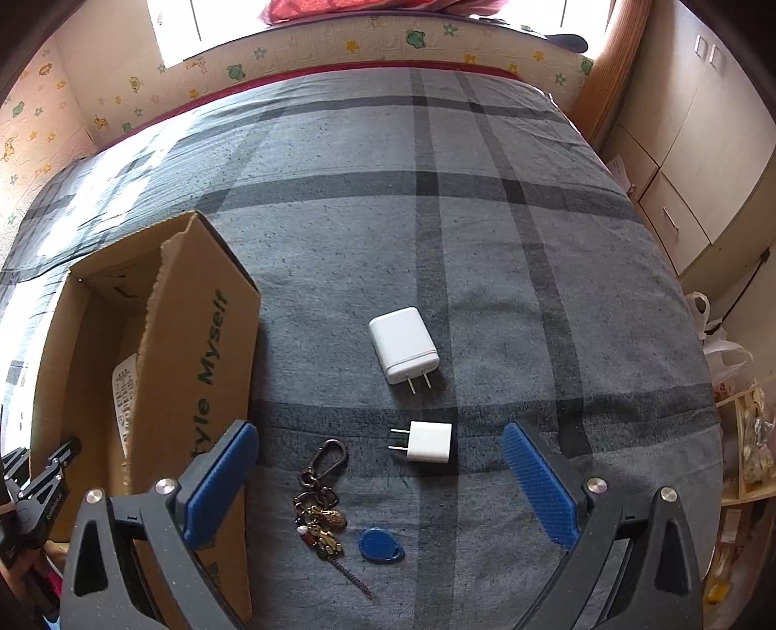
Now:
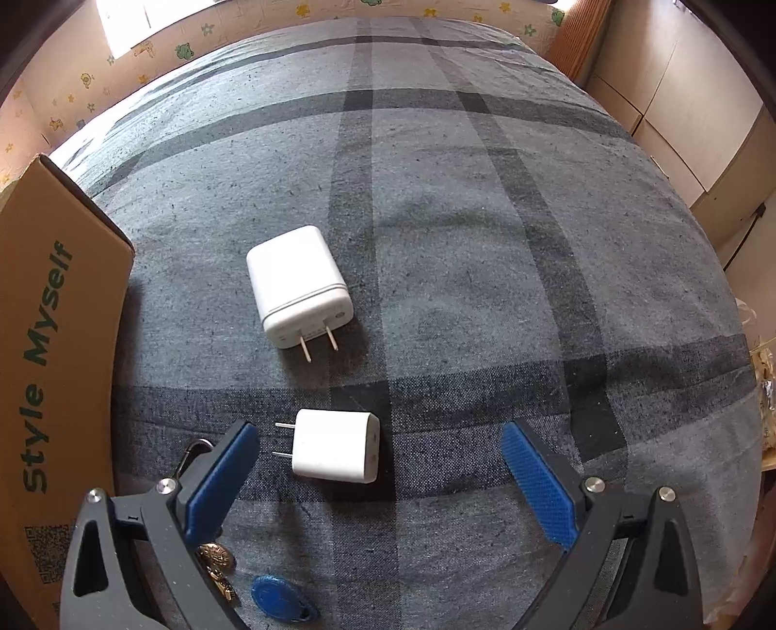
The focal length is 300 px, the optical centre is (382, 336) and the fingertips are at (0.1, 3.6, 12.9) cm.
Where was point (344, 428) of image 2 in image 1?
[439, 432]
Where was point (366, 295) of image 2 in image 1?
[444, 354]
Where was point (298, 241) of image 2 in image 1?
[406, 317]
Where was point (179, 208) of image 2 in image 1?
[291, 264]
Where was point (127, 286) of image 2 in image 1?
[257, 325]
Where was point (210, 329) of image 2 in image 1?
[338, 367]
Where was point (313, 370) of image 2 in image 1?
[411, 398]
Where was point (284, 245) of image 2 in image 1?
[397, 320]
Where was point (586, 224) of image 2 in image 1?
[584, 306]
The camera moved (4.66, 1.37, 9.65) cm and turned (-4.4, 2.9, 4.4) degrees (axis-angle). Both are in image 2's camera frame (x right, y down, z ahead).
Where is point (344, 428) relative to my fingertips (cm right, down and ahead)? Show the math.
Same point in image 1: (439, 432)
Lens distortion: too large to triangulate
Estimated depth: about 10.5 cm
Right of the camera: about -1.4 cm
Down from the camera: about 3.4 cm
From the fingertips = (right, down, depth) - fingertips = (-1.4, 3.4, 10.5) - (0.1, 3.6, 12.9) = (-1.5, -0.2, -2.4) cm
Is that point where the fingertips would close? yes
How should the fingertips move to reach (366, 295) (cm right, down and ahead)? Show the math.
Same point in image 1: (444, 354)
Lens distortion: small
Corrected for the turn = (444, 354) rotated by (4.4, -2.9, -4.4) degrees = (429, 327)
Disparity in x = 429 - 366 = 63 px
Pixels from centre = 429 - 382 = 47 px
Depth = (focal length * move right - pixels from centre * move ahead) / disparity = (300 * 4.66 - 47 * 9.65) / 63 = (1398 - 453.55) / 63 = 944.45 / 63 = 15.0 cm
Right of the camera = (x - centre x) * depth / focal length = (366 - 382) * 15.0 / 300 = -0.8 cm
Down from the camera = (y - centre y) * depth / focal length = (295 - 336) * 15.0 / 300 = -2.0 cm
From the fingertips = (right, down, depth) - fingertips = (-0.8, -2.0, 15.0) - (0.1, 3.6, 12.9) = (-0.9, -5.6, 2.1) cm
Is that point where the fingertips would close? no
